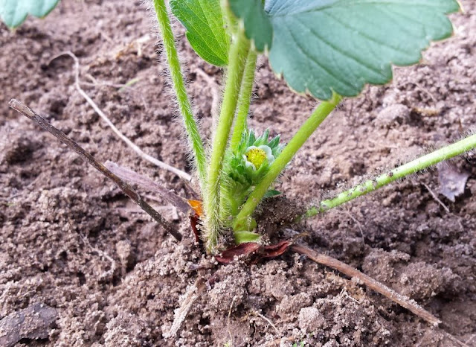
Q1. Need the dead stick in soil at pixel (94,164)'s length. (in cm)
A1. approximately 5.0cm

Q2. Looking at the picture, what's the actual width of the flower cluster at pixel (245,170)? (in cm)
A2. approximately 1.5cm

Q3. how wide would u say the brown dry leaf at pixel (253,251) is
(in cm)
A3. approximately 0.5cm

Q4. Give your best guess for how wide the thick plant stem at pixel (224,135) is. (in cm)
A4. approximately 0.3cm

